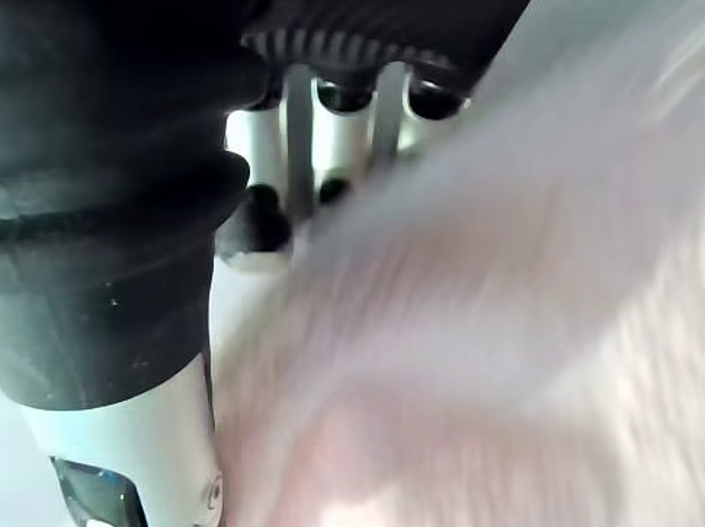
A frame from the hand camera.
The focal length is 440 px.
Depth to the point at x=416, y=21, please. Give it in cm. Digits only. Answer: 8
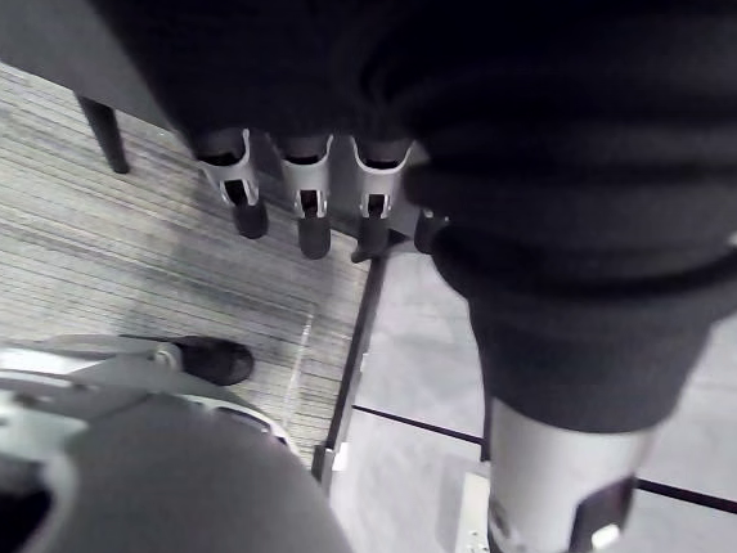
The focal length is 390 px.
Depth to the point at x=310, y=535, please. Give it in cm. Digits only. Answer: 12
